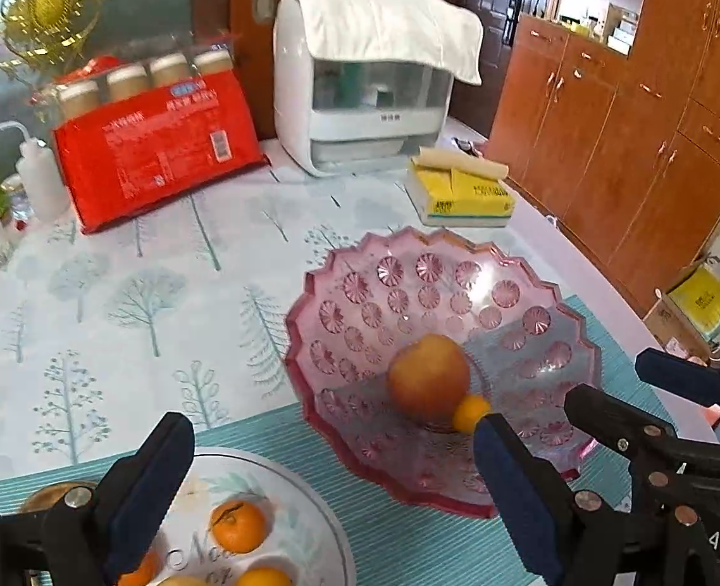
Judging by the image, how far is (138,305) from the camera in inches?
14.29

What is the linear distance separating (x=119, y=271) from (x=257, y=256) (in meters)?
0.168

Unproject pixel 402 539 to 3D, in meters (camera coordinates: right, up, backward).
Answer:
(0.035, -0.181, -0.246)

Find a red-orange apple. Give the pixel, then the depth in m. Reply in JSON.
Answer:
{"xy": [429, 379], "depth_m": 0.290}

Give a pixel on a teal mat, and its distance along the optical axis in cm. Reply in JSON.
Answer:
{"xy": [420, 569], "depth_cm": 23.0}

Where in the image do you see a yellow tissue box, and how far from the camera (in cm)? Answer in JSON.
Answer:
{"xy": [461, 192], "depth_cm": 49.6}

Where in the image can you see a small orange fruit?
[472,414]

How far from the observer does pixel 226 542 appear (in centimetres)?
20.6

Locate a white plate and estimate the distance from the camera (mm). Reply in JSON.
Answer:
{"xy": [319, 543], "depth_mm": 236}

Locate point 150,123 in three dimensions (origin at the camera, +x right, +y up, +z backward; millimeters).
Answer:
(-265, 223, -415)

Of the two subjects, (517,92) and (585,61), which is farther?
(517,92)

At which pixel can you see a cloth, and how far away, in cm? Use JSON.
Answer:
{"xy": [384, 21], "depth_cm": 41.9}

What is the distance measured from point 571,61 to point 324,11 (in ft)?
5.722

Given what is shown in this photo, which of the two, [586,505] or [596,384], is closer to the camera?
[586,505]

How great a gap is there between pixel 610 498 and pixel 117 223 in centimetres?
66.4

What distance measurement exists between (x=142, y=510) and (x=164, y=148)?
0.489m

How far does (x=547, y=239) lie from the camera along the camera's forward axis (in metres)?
0.544

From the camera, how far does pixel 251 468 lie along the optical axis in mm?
269

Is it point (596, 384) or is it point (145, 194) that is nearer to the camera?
point (596, 384)

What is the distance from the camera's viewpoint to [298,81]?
46.0 cm

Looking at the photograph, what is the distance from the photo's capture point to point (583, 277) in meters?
0.494

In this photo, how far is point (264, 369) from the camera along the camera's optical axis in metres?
0.335

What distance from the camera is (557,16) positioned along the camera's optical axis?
5.053 ft
